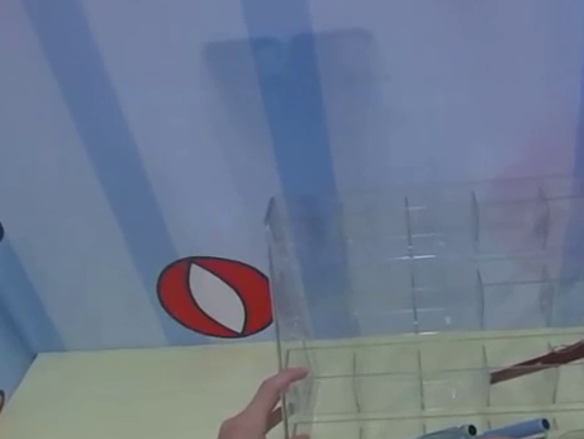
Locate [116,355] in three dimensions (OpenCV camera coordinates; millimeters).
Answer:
(-217, 188, 831)

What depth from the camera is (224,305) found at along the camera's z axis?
76.8 cm

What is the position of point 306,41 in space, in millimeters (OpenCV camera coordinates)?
(14, -166, 578)

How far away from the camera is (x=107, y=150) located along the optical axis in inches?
26.25

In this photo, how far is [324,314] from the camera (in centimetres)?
74.6

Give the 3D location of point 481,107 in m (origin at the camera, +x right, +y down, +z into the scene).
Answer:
(0.171, -0.112, 0.590)

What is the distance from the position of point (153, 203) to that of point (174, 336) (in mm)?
218

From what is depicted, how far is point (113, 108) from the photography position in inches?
25.11

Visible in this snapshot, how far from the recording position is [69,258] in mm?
766

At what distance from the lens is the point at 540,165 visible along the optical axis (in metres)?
0.615

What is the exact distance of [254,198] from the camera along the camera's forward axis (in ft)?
2.219

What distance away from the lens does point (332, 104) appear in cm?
60.3

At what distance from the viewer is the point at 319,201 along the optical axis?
661 millimetres
